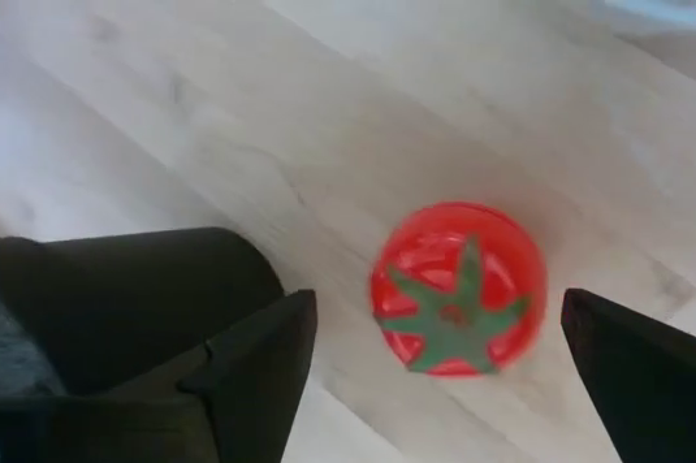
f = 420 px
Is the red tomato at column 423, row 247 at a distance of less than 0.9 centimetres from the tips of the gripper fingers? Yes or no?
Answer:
no
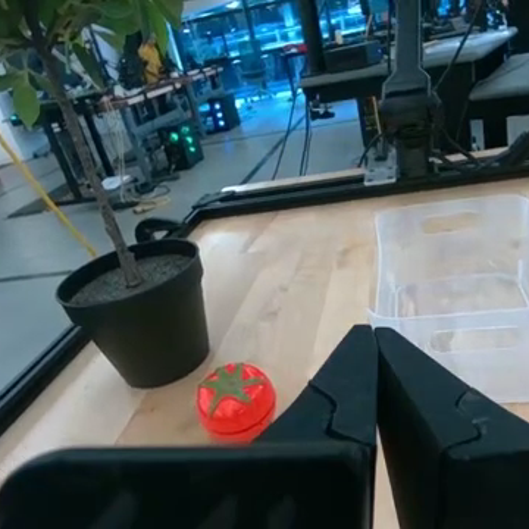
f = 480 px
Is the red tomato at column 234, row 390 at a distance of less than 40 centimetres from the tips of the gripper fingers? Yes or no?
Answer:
yes
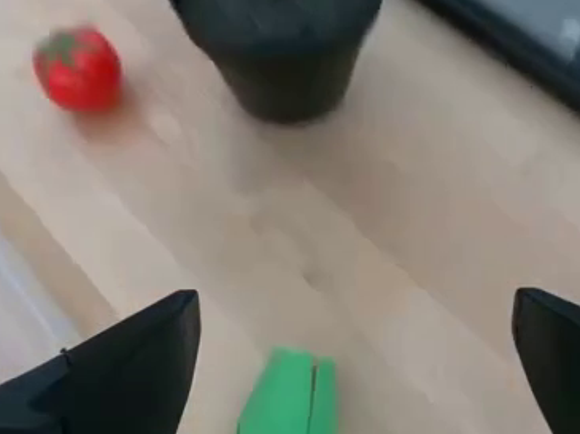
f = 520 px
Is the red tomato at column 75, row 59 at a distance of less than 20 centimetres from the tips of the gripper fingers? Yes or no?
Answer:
no
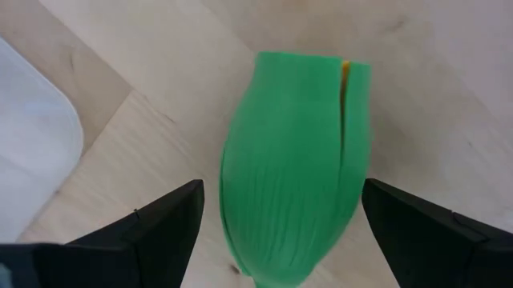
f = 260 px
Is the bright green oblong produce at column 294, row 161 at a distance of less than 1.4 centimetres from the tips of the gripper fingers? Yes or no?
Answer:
no
